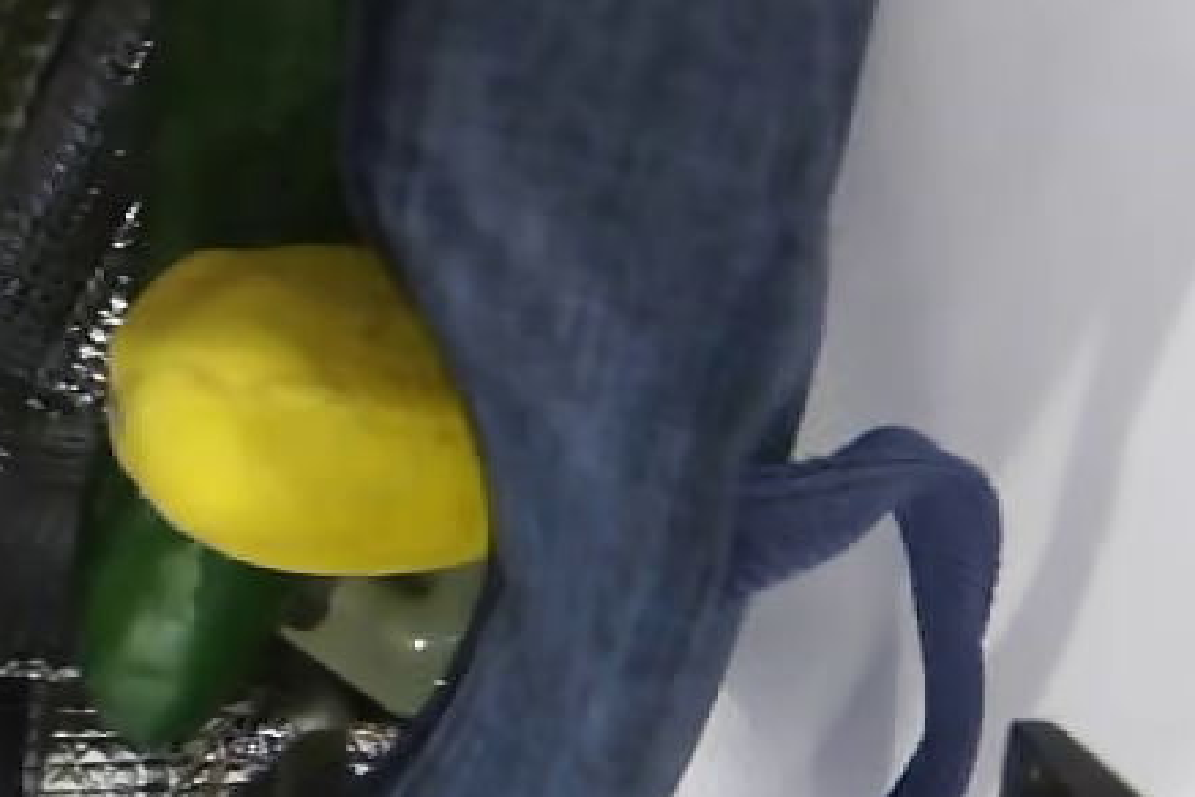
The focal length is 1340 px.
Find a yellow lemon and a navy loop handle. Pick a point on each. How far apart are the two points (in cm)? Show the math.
Yellow lemon: pixel (287, 421), depth ≈ 16.7 cm
Navy loop handle: pixel (811, 511), depth ≈ 14.4 cm
Difference in the image plane ≈ 6.4 cm
Depth difference = 16.7 − 14.4 = 2.3 cm
Distance = √(difference in the image plane² + depth difference²) = √(6.4² + 2.3²) = 6.8 cm
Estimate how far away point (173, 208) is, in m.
0.198
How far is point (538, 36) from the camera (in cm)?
12.5
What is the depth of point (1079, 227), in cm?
24.6
